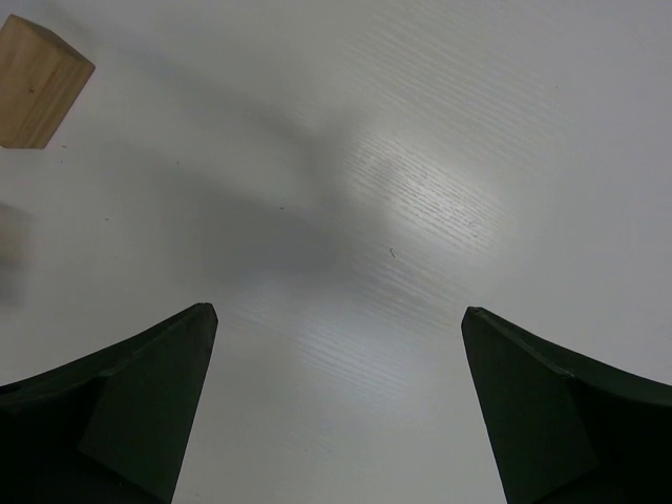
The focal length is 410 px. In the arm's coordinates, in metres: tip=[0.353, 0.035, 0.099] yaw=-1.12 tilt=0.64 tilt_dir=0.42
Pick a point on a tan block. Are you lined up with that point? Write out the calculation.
Tan block: at (45, 74)
Where the gripper would land if lowered vertically: (333, 252)
Gap right in the image ~ -0.144 m
Gap up in the image ~ 0.099 m
Image right, in the arm's axes = (cos(yaw), sin(yaw)) = (cos(-1.12), sin(-1.12)) = (0.436, -0.900)
Image up, in the arm's axes = (-sin(yaw), cos(yaw)) = (0.900, 0.436)
Move = gap right * image right + gap up * image up = -0.144 * (0.436, -0.900) + 0.099 * (0.900, 0.436) = (0.026, 0.173) m
New position = tip + move = (0.353, 0.035) + (0.026, 0.173) = (0.379, 0.208) m
Length of the move = sqrt(0.026**2 + 0.173**2) = 0.175 m
Lined up (within 0.02 m)? 0.175 >= 0.02, so no
